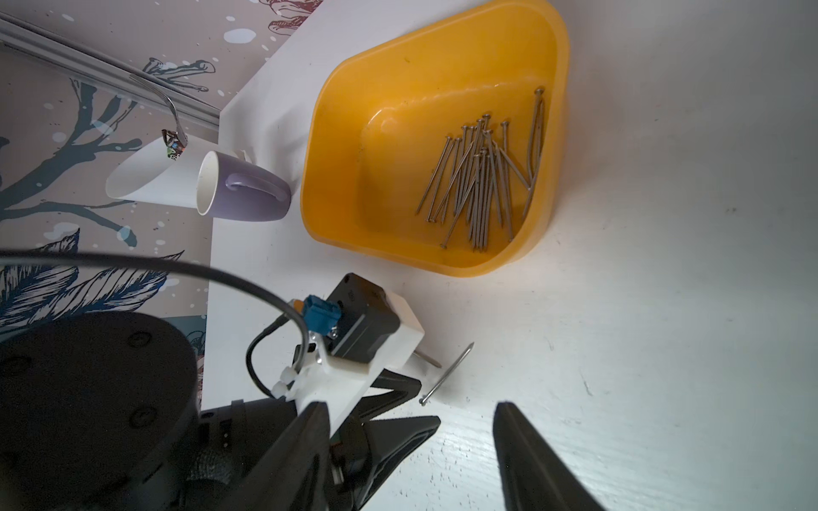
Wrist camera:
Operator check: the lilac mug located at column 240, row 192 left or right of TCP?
Going by the photo, left.
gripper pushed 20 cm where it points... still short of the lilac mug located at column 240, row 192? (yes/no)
yes
